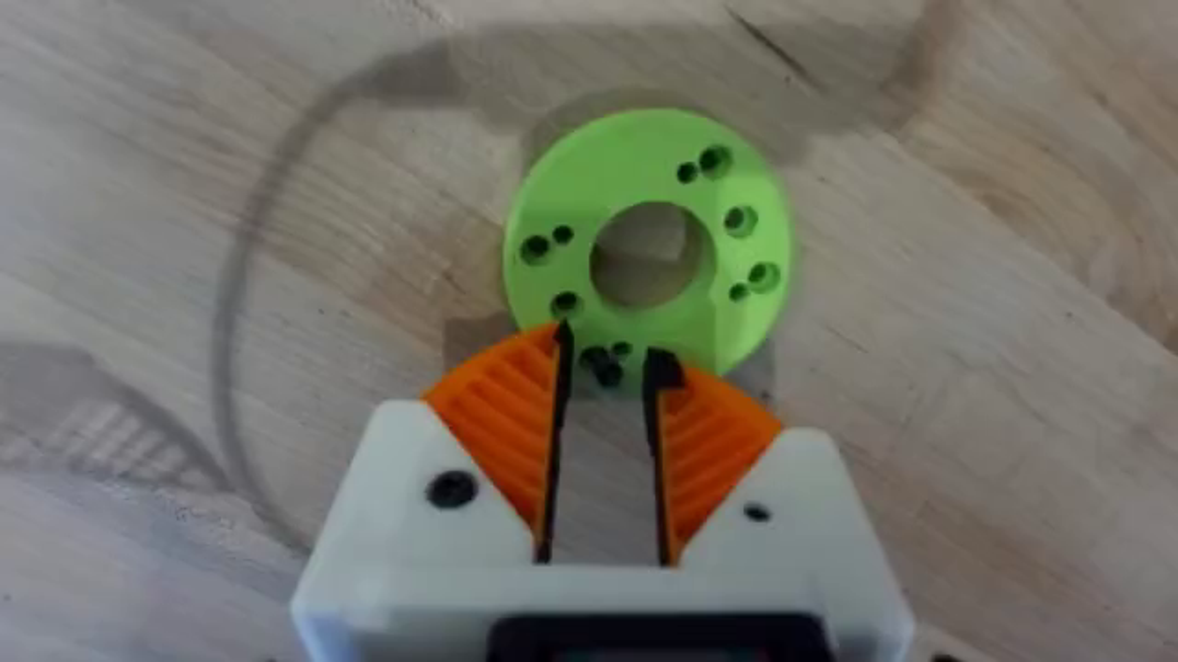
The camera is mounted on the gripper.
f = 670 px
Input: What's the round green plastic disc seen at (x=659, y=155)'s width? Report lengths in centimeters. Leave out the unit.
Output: 8.4
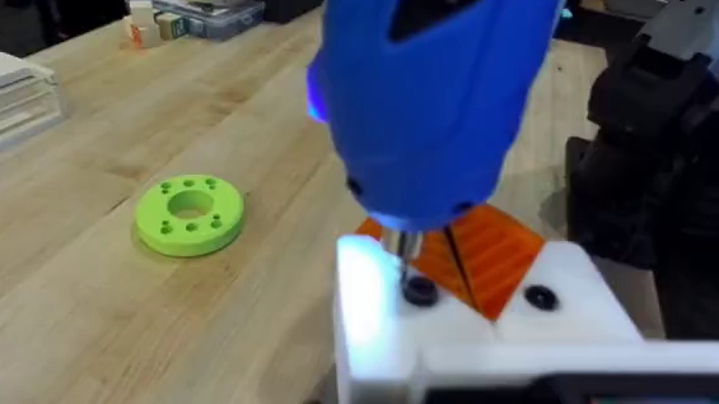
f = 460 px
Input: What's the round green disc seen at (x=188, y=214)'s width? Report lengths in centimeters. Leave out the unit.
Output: 8.5
